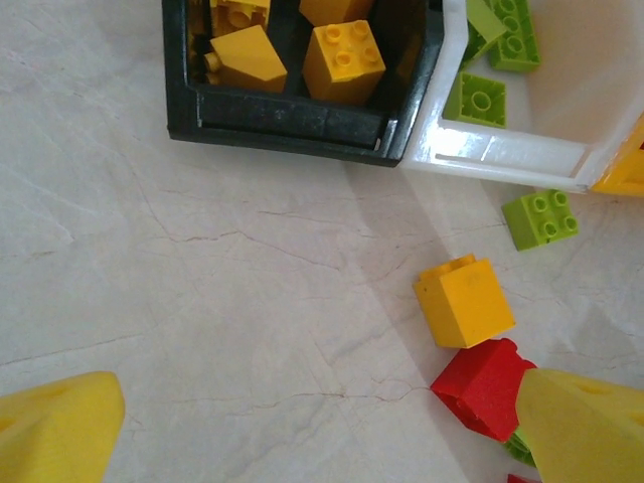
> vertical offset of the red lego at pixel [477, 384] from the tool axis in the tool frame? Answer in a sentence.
The up/down offset of the red lego at pixel [477, 384] from the tool axis, in the gripper's frame, is 2.9 inches down.
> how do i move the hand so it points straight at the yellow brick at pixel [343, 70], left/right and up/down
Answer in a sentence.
For a straight-on approach to the yellow brick at pixel [343, 70], shift the end effector 0.5 inches to the right and 2.5 inches up.
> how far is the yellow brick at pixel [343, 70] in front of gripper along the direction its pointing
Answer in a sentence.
The approach-axis offset between the TCP and the yellow brick at pixel [343, 70] is 6.1 inches.
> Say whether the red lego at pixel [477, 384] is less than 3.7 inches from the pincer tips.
Nope.
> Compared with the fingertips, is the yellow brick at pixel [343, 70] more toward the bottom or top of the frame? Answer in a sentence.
The yellow brick at pixel [343, 70] is closer to the top edge than the fingertips.
